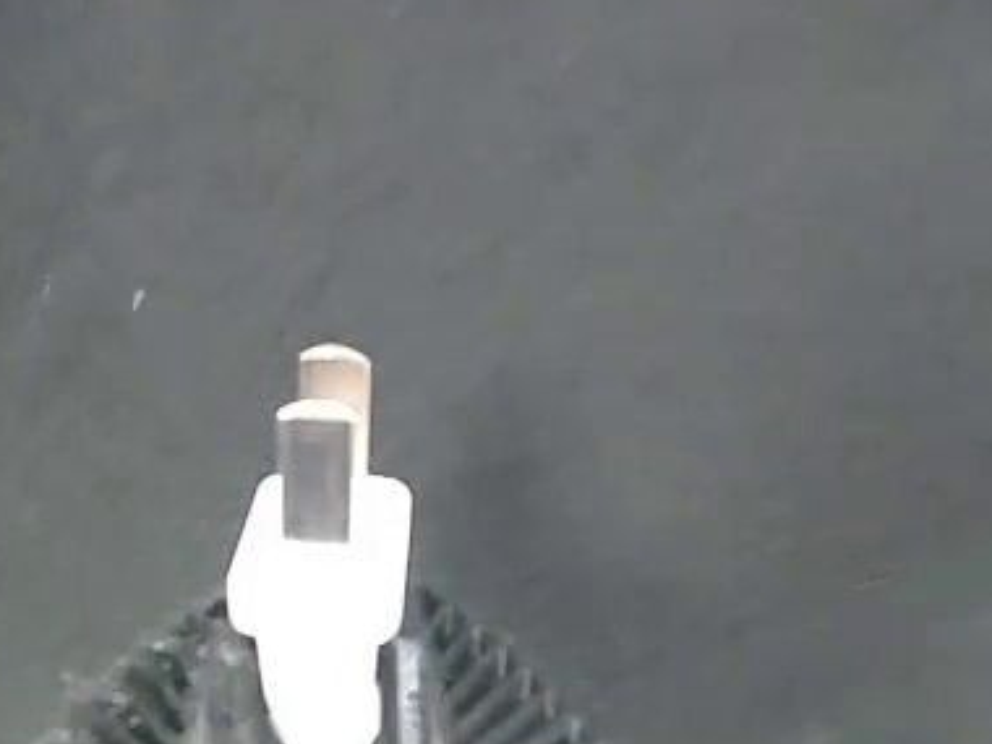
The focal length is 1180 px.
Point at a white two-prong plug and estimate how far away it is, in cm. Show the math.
Position in the image: (317, 575)
Edge pixels: (228, 594), (401, 619)
Size in pixels = sqrt((401 - 228)**2 + (619 - 594)**2) = 175 px
Real size ~ 1.8 cm
Depth = focal length * real size / size in pixels = 1180 * 1.8 / 175 = 12.1 cm
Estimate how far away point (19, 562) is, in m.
0.16
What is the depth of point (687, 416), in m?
0.17
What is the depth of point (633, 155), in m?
0.16
